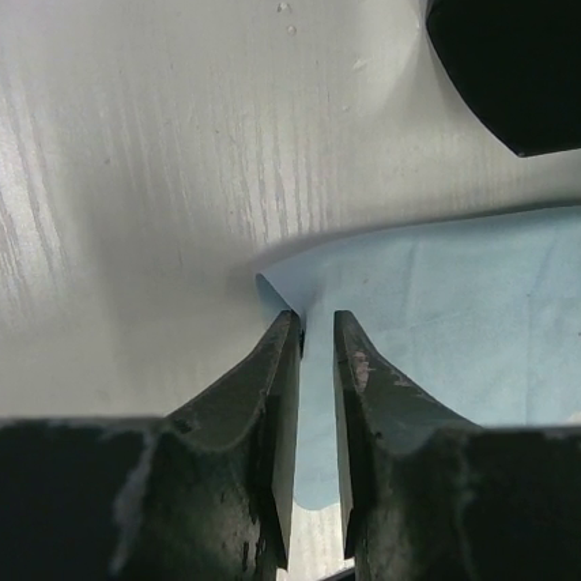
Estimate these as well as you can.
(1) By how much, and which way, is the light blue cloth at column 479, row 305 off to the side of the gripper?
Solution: That's 56mm right.
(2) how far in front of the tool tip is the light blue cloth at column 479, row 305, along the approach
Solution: Something like 21mm.
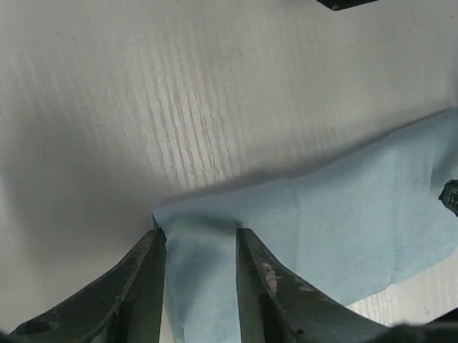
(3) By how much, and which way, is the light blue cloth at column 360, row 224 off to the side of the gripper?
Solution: That's 66mm right.
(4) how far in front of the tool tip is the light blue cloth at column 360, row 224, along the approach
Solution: Something like 20mm.
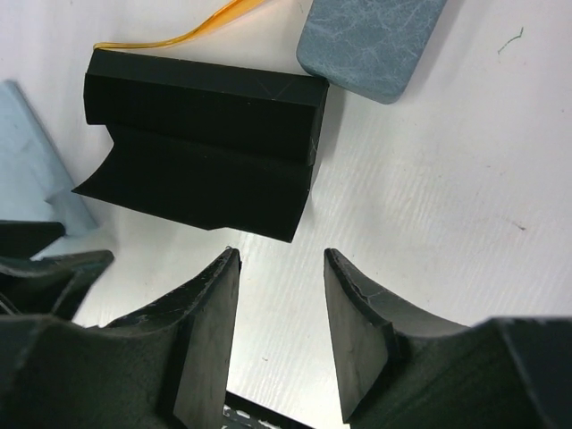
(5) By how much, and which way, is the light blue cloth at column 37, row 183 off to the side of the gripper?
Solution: That's 212mm left.
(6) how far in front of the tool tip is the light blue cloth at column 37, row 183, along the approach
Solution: Something like 128mm.
